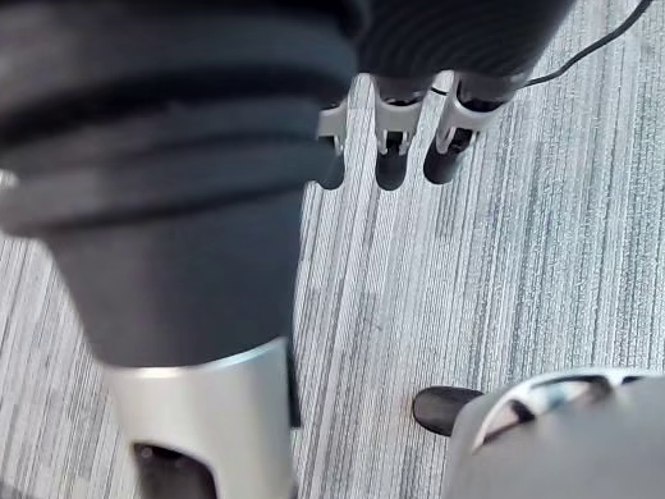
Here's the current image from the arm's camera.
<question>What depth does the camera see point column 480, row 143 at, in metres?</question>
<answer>0.559 metres</answer>
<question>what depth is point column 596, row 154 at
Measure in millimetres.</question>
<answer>506 millimetres</answer>
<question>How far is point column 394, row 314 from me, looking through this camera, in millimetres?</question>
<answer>540 millimetres</answer>
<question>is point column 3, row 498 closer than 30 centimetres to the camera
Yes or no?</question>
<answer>No</answer>
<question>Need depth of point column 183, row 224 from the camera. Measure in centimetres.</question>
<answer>4.3 centimetres</answer>
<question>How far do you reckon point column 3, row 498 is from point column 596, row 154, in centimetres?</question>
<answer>118.5 centimetres</answer>
